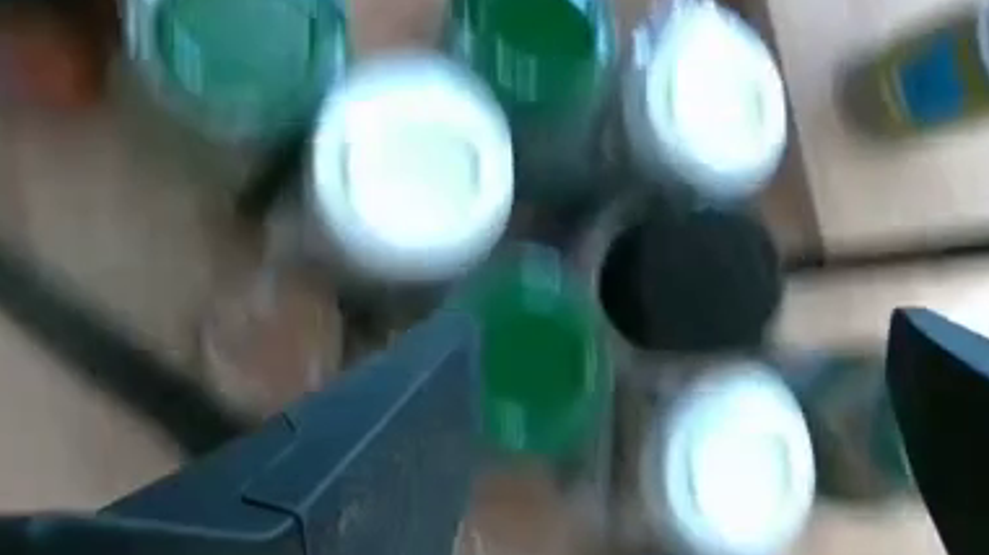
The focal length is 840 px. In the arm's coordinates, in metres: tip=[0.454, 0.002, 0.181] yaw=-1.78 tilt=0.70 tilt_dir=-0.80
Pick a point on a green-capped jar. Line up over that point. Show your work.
Green-capped jar: pixel (528, 9)
Where the gripper would land: (398, 357)
Offset right in the picture ≈ 0.006 m
Offset up in the picture ≈ 0.082 m
Picture right, in the arm's axes = (cos(yaw), sin(yaw)) = (cos(-1.78), sin(-1.78)) = (-0.208, -0.978)
Picture up, in the arm's axes = (-sin(yaw), cos(yaw)) = (0.978, -0.208)
Move = offset right × picture right + offset up × picture up = 0.006 × (-0.208, -0.978) + 0.082 × (0.978, -0.208) = (0.079, -0.023) m
Target = tip + move = (0.454, 0.002) + (0.079, -0.023) = (0.533, -0.021) m
Distance to move = √(0.079² + (-0.023)²) = 0.082 m
Lined up before the move (within 0.02 m)? 0.082 ≥ 0.02, so no
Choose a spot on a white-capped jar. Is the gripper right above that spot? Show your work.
White-capped jar: pixel (702, 112)
Where the gripper would land: (398, 357)
Offset right in the picture ≈ 0.055 m
Offset up in the picture ≈ 0.062 m
Picture right, in the arm's axes = (cos(yaw), sin(yaw)) = (cos(-1.78), sin(-1.78)) = (-0.208, -0.978)
Picture up, in the arm's axes = (-sin(yaw), cos(yaw)) = (0.978, -0.208)
Move = offset right × picture right + offset up × picture up = 0.055 × (-0.208, -0.978) + 0.062 × (0.978, -0.208) = (0.049, -0.067) m
Target = tip + move = (0.454, 0.002) + (0.049, -0.067) = (0.503, -0.065) m
Distance to move = √(0.049² + (-0.067)²) = 0.083 m
Lined up (within 0.02 m)? 0.083 ≥ 0.02, so no
